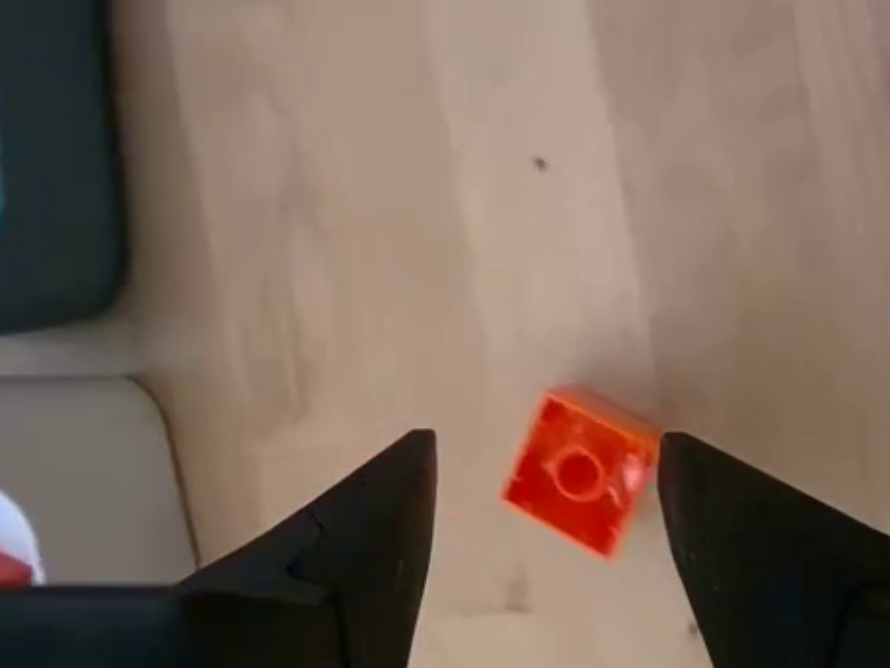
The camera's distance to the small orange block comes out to 15.7 cm.
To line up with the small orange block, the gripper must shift right.
